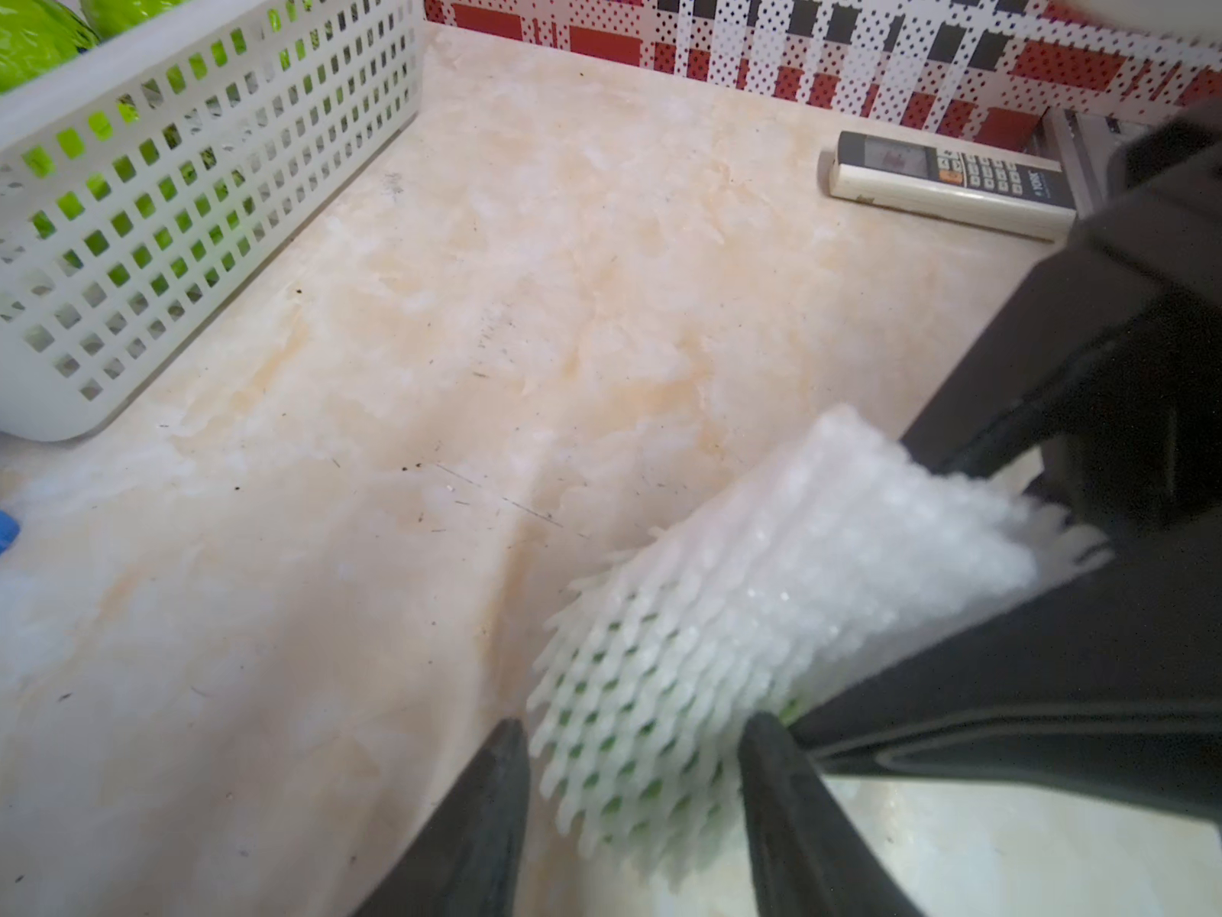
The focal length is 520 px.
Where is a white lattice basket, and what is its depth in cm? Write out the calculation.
Pixel: (88, 208)
Opposite edges: (84, 55), (213, 311)
Size in the image = sqrt((213 - 84)**2 + (311 - 55)**2) = 287 px
True size ~ 10.0 cm
Distance = focal length * true size / size in the image = 520 * 10.0 / 287 = 18.1 cm
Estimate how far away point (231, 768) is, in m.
0.150
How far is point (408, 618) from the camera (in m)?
0.175
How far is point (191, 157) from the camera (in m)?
0.194
